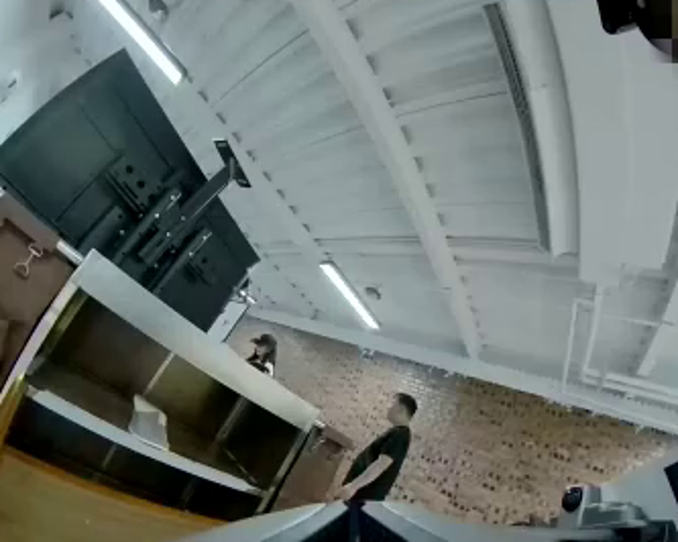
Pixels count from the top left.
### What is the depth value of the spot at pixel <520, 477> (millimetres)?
2327 millimetres.

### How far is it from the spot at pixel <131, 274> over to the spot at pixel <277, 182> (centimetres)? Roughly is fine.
That's roughly 255 centimetres.

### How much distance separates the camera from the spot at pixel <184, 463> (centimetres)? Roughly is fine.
Roughly 66 centimetres from the viewpoint.

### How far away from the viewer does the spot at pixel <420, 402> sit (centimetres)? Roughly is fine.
I'd estimate 359 centimetres.

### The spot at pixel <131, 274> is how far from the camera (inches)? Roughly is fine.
About 43 inches.

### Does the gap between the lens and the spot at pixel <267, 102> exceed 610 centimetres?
No.

